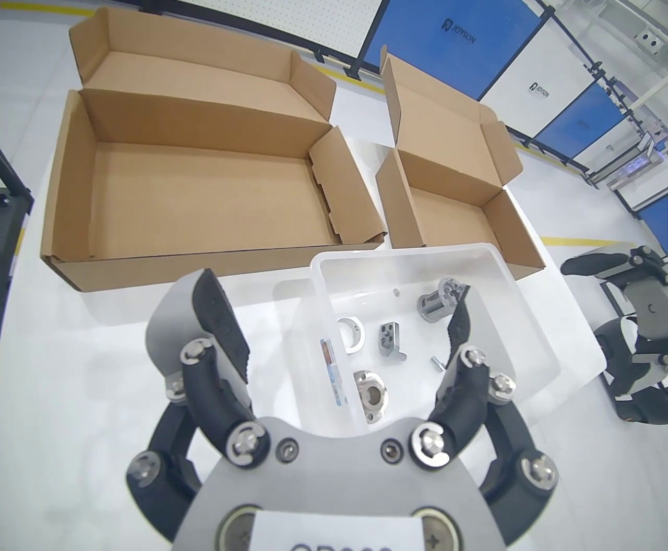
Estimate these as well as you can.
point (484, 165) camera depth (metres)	0.546
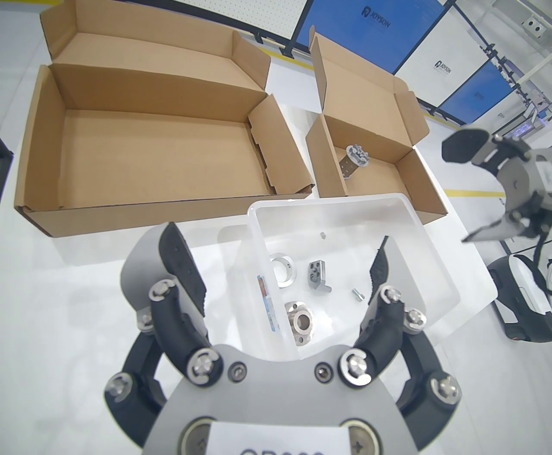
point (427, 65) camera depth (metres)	2.466
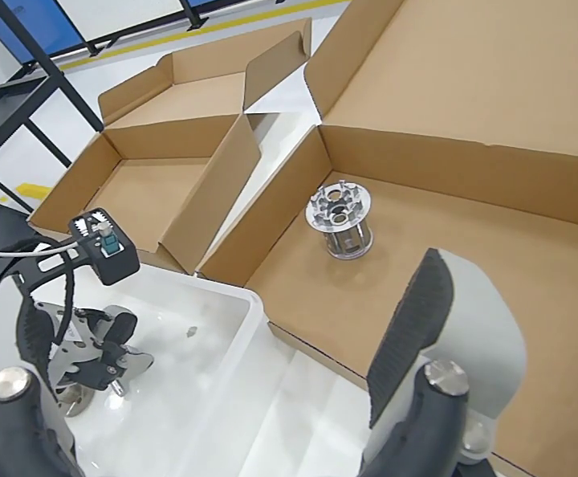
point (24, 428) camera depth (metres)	0.065
